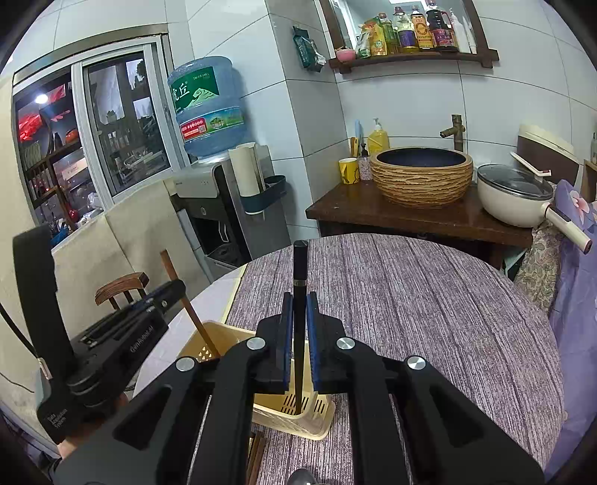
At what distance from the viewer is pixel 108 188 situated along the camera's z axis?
0.653 meters

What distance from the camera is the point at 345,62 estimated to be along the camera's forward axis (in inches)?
29.44

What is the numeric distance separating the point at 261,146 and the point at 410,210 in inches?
23.58

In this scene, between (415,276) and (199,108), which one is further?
(199,108)

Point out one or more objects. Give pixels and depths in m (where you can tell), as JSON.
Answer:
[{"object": "black chopstick", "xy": [299, 269]}, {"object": "pot", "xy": [514, 194]}, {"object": "woven basin", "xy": [421, 175], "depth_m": 0.555}, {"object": "purple striped cloth", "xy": [428, 298], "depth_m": 0.361}, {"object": "brown chopstick", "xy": [186, 302], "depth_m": 0.193}]

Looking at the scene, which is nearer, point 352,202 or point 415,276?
point 415,276

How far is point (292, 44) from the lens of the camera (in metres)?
0.622

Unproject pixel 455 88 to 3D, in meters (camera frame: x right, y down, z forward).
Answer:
(0.638, -0.620, 0.617)

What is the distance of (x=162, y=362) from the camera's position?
0.343m

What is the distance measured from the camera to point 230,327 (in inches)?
8.56

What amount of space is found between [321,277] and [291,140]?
0.531 metres

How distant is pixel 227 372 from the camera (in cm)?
6.2

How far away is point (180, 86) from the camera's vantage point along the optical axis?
1.914 feet

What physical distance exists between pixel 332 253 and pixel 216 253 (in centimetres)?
65.3

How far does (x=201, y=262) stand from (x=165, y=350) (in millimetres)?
712

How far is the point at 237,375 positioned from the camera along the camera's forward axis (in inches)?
2.41

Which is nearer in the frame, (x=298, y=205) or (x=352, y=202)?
(x=352, y=202)

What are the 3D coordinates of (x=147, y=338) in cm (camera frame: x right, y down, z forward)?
(-8.9, 5.7, 10.4)
